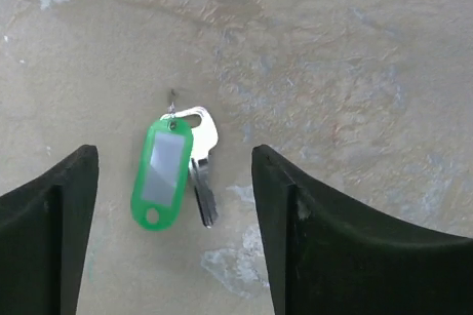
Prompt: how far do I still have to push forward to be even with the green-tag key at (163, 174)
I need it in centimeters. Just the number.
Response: 1.0

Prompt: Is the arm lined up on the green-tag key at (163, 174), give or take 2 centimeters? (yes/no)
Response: no

